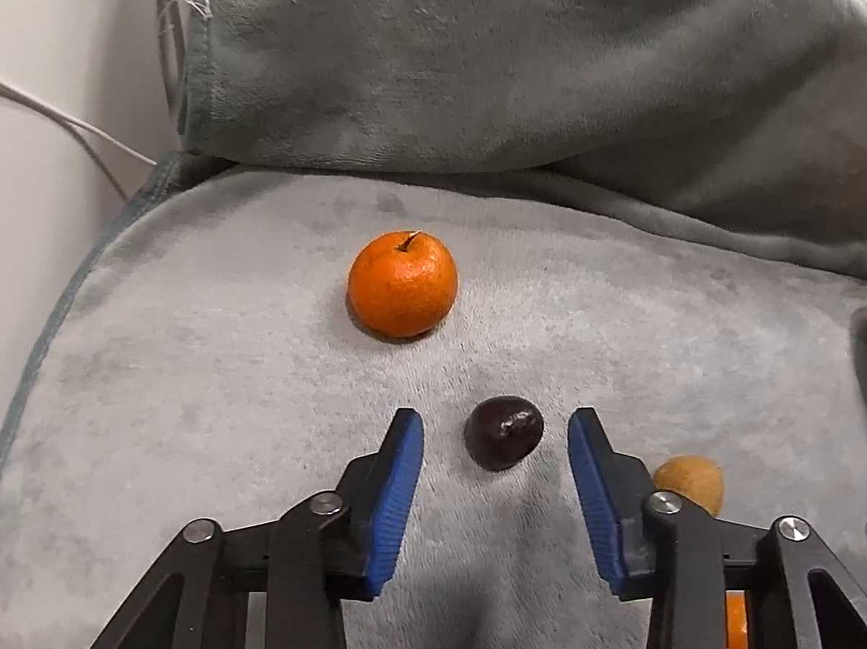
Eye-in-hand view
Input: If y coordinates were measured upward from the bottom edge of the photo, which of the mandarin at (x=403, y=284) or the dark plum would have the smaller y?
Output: the dark plum
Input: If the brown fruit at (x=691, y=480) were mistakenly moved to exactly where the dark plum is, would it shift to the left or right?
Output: left
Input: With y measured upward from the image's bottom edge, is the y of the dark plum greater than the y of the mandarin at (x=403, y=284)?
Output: no
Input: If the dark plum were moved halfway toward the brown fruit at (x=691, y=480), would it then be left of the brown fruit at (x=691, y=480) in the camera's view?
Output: yes
